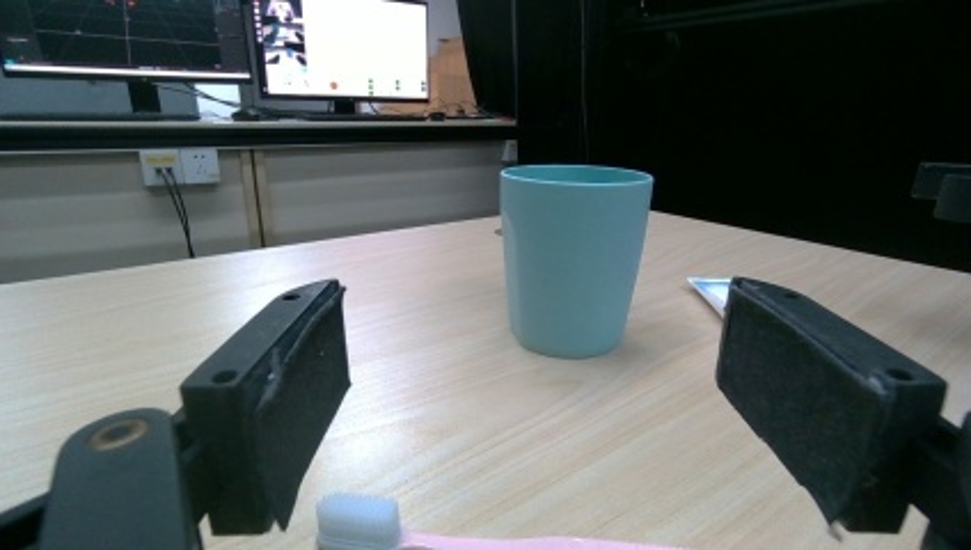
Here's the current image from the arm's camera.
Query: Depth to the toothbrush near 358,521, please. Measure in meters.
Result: 0.158 m or so.
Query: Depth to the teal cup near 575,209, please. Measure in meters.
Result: 0.249 m or so.
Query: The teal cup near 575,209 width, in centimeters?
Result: About 7.5 cm.
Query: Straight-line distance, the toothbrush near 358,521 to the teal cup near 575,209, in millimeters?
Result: The distance is about 167 mm.
